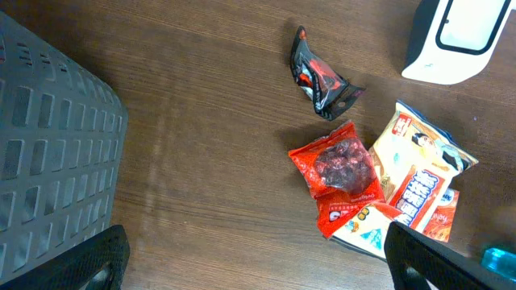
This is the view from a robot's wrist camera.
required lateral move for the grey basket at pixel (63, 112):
Left.
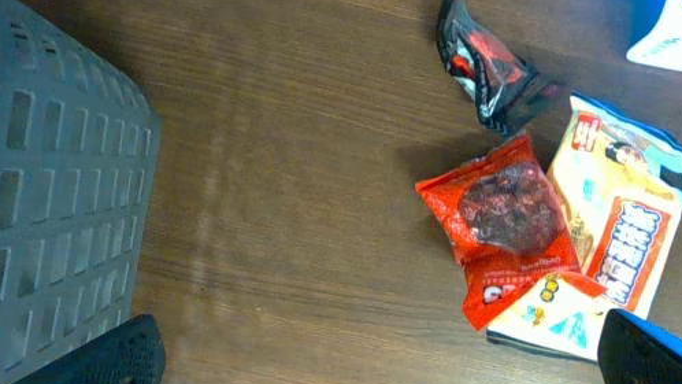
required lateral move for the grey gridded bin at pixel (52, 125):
Left.
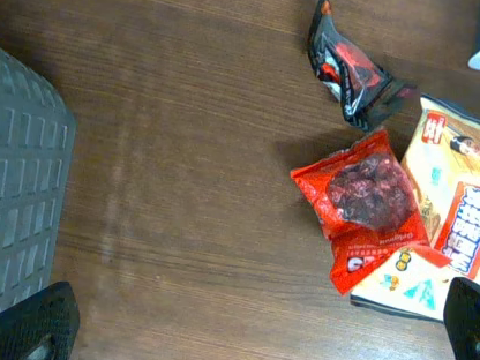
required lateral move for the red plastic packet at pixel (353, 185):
Right.
